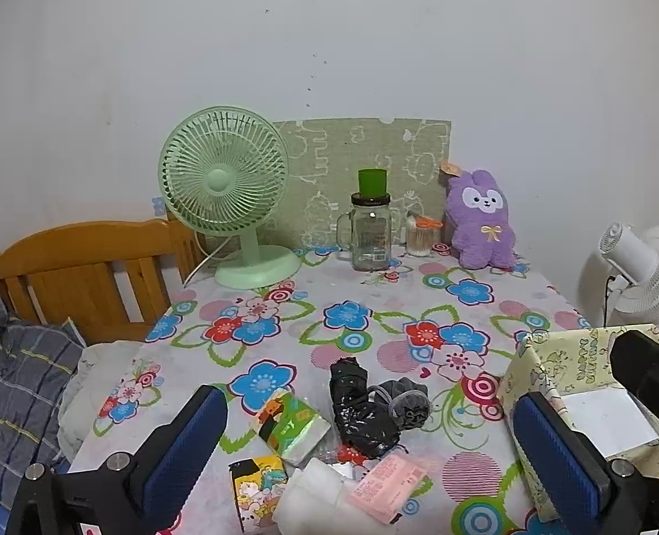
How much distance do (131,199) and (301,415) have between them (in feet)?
2.323

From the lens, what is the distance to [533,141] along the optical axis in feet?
2.177

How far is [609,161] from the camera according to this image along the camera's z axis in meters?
0.658

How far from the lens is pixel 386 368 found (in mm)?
402

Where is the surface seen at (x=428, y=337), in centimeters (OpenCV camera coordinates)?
(13.5, 9.5, 45.2)

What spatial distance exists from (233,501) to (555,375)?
0.338 m

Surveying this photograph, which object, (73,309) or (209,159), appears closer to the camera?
(209,159)

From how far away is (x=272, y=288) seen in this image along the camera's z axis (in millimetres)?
618

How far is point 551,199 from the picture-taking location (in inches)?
28.22

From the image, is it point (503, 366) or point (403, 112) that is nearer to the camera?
point (503, 366)

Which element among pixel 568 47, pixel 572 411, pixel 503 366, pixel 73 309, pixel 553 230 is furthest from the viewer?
pixel 73 309

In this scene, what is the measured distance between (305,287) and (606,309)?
0.735m

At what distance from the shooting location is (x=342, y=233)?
0.776 metres

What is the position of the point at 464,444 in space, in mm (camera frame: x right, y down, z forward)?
(129, 172, 287)

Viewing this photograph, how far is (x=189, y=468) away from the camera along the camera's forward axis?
0.270ft

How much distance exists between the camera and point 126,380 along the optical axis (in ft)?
1.302

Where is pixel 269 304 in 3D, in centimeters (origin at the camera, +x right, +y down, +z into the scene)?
(-9.9, 6.1, 56.7)

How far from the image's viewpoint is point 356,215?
24.44 inches

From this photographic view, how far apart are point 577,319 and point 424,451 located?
1.183ft

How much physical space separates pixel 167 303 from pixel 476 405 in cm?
76.6

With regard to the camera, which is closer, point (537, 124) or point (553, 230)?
point (537, 124)

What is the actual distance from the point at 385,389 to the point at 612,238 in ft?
2.309

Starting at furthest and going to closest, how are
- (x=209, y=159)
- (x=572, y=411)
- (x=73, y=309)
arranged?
(x=73, y=309), (x=209, y=159), (x=572, y=411)
